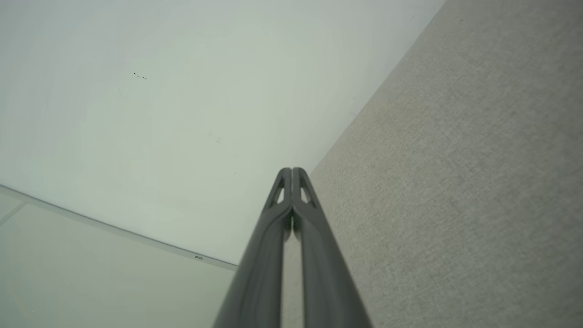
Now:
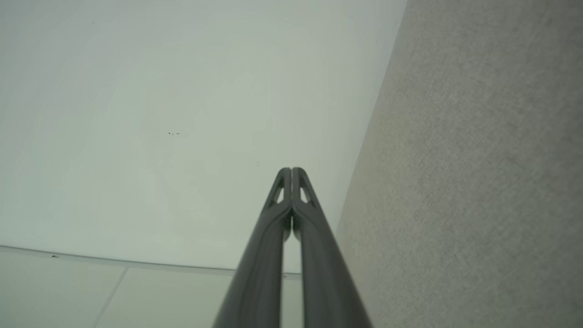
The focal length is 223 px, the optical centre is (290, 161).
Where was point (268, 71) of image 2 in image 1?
[263, 55]
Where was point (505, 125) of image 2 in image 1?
[456, 176]
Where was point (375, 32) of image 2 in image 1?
[369, 64]
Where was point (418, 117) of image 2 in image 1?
[387, 148]
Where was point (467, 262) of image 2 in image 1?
[393, 275]
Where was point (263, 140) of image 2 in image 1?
[232, 119]
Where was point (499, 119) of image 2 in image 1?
[453, 170]
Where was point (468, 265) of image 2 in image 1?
[392, 277]
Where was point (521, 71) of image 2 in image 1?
[481, 141]
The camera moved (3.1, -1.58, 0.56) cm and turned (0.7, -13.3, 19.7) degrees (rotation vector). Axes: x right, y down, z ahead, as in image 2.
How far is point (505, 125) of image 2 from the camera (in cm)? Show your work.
Same point in image 1: (456, 176)
Lens distortion: too large to triangulate
Depth ≈ 14.0 cm
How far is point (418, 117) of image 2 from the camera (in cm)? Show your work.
Same point in image 1: (387, 148)
Lens distortion: small
Without the rotation = (387, 148) rotated by (-0.7, 13.3, -19.7) degrees = (444, 103)
Parallax in x = 444 - 418 = 26 px
Pixels from centre = 444 - 290 = 154 px
Depth = (focal length * move right - pixels from centre * move ahead) / parallax = (223 * 3.1 - 154 * 0.56) / 26 = (691.3 - 86.24) / 26 = 605.06 / 26 = 23.3 cm
